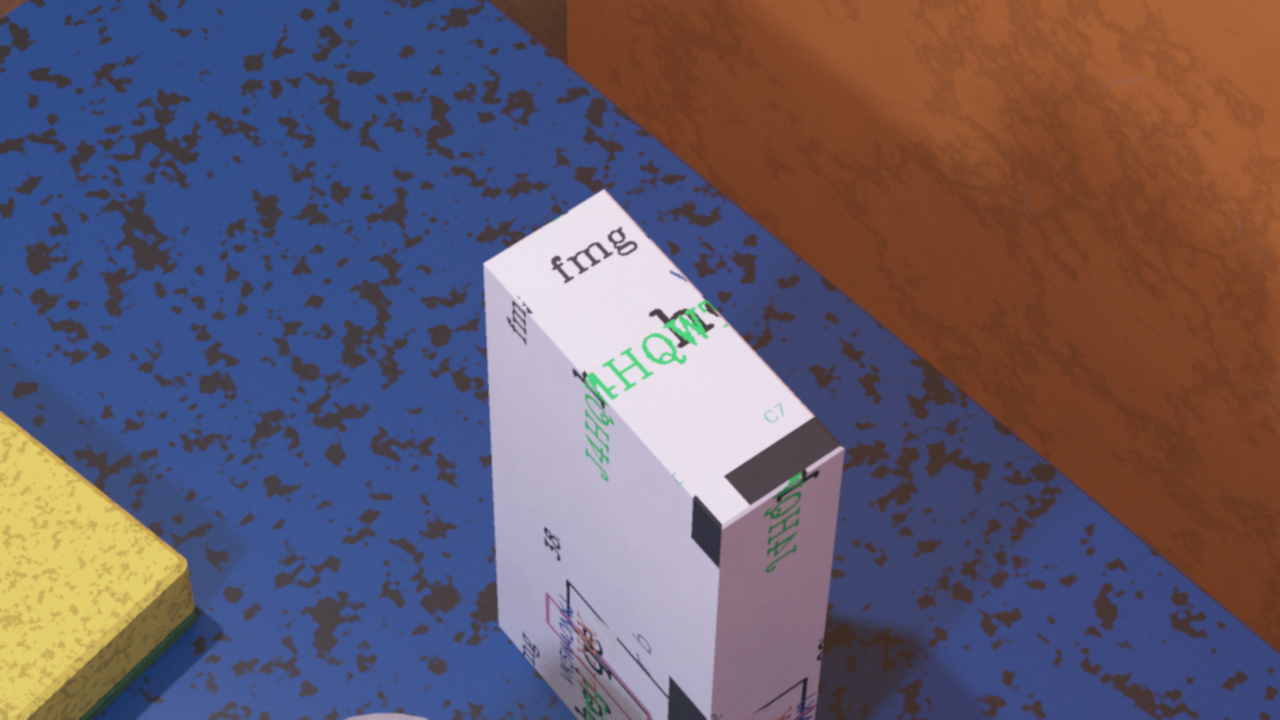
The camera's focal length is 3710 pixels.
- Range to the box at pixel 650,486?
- About 88.9 cm.
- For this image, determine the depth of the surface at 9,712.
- About 100.4 cm.
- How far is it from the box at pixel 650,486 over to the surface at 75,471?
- About 22.7 cm.
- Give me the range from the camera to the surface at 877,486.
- About 108.5 cm.
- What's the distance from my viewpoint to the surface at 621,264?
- About 90.3 cm.
